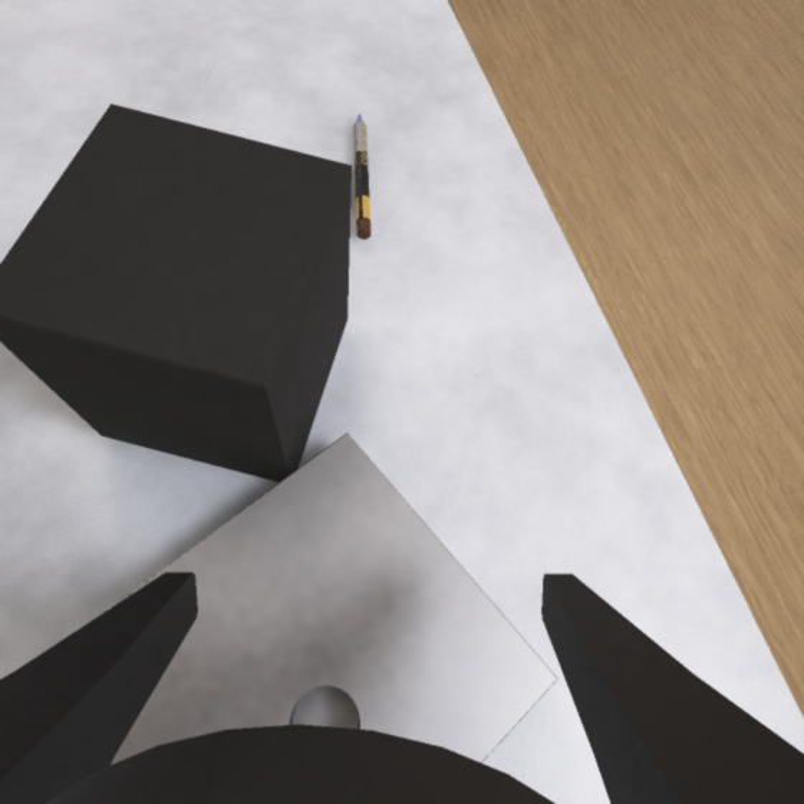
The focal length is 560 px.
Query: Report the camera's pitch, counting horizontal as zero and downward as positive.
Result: Roughly 65 deg
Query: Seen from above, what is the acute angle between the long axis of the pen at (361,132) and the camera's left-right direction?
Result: Roughly 87 deg
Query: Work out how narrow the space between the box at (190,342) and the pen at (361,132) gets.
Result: Roughly 0.050m
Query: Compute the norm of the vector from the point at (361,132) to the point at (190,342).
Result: Roughly 0.218m
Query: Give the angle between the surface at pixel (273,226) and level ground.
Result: Roughly 0 deg
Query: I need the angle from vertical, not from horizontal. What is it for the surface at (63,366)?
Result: Roughly 0 deg
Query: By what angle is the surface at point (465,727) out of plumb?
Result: Roughly 90 deg
